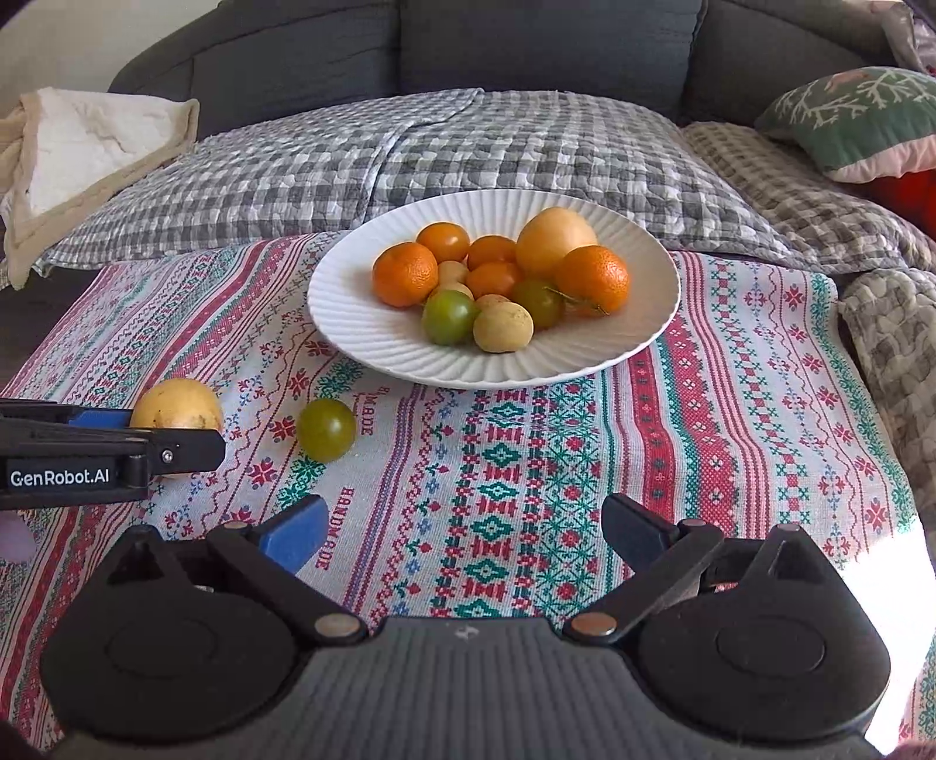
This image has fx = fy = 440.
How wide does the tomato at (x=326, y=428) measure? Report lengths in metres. 0.029 metres
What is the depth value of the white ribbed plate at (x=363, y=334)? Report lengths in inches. 8.3 inches
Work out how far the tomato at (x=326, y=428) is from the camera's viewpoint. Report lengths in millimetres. 189 millimetres
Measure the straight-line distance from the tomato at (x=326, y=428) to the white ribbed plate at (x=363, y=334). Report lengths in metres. 0.052 metres
